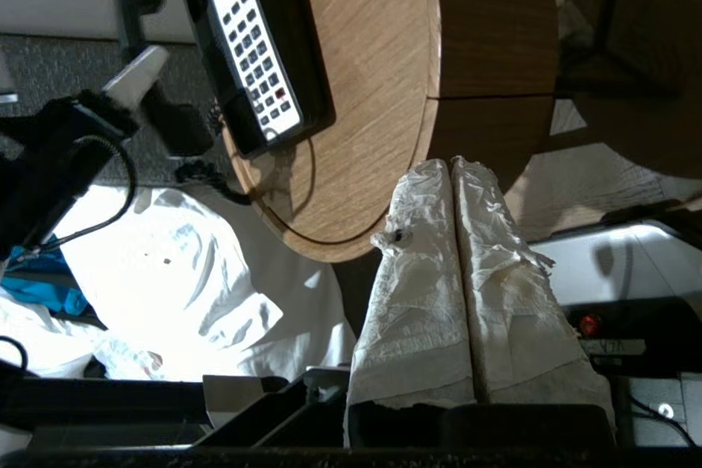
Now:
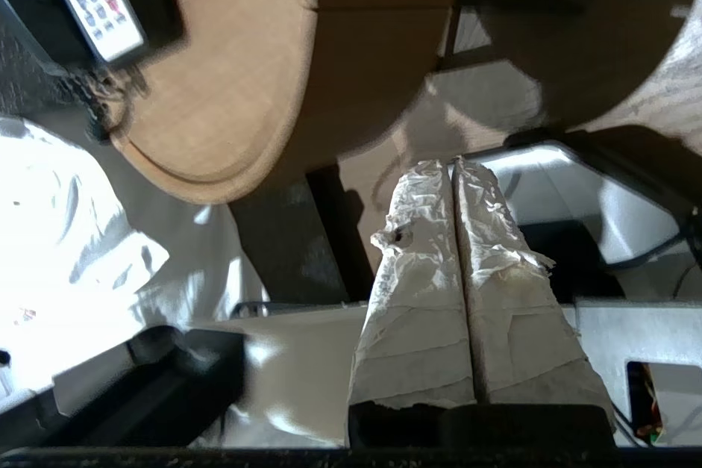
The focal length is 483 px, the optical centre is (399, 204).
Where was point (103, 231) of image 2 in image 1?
[230, 287]
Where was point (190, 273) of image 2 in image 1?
[298, 333]
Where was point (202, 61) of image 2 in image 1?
[339, 141]
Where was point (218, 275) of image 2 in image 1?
[322, 338]
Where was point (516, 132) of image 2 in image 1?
[614, 210]
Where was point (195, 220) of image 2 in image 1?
[306, 284]
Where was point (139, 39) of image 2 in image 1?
[292, 124]
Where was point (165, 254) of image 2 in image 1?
[280, 313]
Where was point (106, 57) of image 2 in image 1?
[268, 138]
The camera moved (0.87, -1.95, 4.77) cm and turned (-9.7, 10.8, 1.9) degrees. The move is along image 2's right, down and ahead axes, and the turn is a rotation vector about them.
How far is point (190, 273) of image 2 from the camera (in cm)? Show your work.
In image 1: (298, 333)
Lens distortion: small
Without the rotation = (298, 333) rotated by (9.7, -10.8, -1.9) degrees = (206, 258)
Disparity in x = 206 - 190 = 16 px
Pixels from centre = 206 - 399 = -193 px
Depth = (focal length * move right - pixels from centre * move ahead) / disparity = (483 * 0.87 - (-193) * 4.77) / 16 = (420.21 - (-920.61)) / 16 = 1340.82 / 16 = 83.8 cm
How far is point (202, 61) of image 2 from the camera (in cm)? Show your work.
In image 1: (339, 141)
Lens distortion: small
Without the rotation = (339, 141) rotated by (9.7, -10.8, -1.9) degrees = (235, 54)
Disparity in x = 235 - 202 = 33 px
Pixels from centre = 235 - 399 = -164 px
Depth = (focal length * move right - pixels from centre * move ahead) / disparity = (483 * 0.87 - (-164) * 4.77) / 33 = (420.21 - (-782.28)) / 33 = 1202.49 / 33 = 36.4 cm
